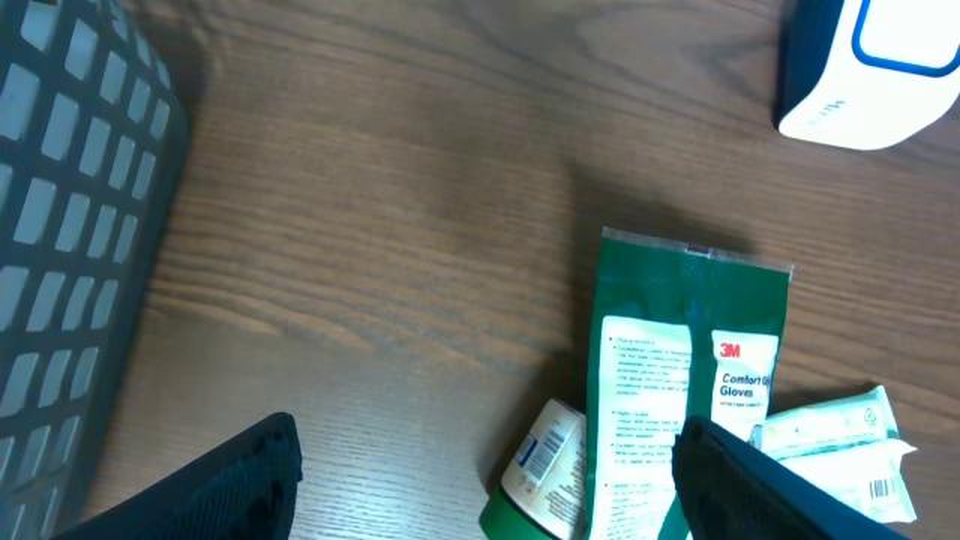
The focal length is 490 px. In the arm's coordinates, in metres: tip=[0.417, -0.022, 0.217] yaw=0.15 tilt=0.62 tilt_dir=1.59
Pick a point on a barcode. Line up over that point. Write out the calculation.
Barcode: pixel (548, 449)
Going straight down, the gripper lands at: (449, 377)
Error right in the picture ~ 0.052 m
Error up in the picture ~ -0.034 m
Picture right, in the arm's axes = (cos(yaw), sin(yaw)) = (cos(0.15), sin(0.15)) = (0.989, 0.149)
Picture up, in the arm's axes = (-sin(yaw), cos(yaw)) = (-0.149, 0.989)
Move = error right * picture right + error up * picture up = 0.052 * (0.989, 0.149) + (-0.034) * (-0.149, 0.989) = (0.056, -0.026) m
Target = tip + move = (0.417, -0.022) + (0.056, -0.026) = (0.473, -0.048) m
Length of the move = sqrt(0.056**2 + (-0.026)**2) = 0.062 m
Lined up before moving (within 0.02 m)? 0.062 >= 0.02, so no
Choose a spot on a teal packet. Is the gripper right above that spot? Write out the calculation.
Teal packet: pixel (687, 321)
Going straight down, the gripper lands at: (449, 377)
Error right in the picture ~ 0.123 m
Error up in the picture ~ 0.033 m
Picture right, in the arm's axes = (cos(yaw), sin(yaw)) = (cos(0.15), sin(0.15)) = (0.989, 0.149)
Picture up, in the arm's axes = (-sin(yaw), cos(yaw)) = (-0.149, 0.989)
Move = error right * picture right + error up * picture up = 0.123 * (0.989, 0.149) + 0.033 * (-0.149, 0.989) = (0.117, 0.051) m
Target = tip + move = (0.417, -0.022) + (0.117, 0.051) = (0.534, 0.029) m
Length of the move = sqrt(0.117**2 + 0.051**2) = 0.128 m
Lined up (within 0.02 m)? 0.128 >= 0.02, so no
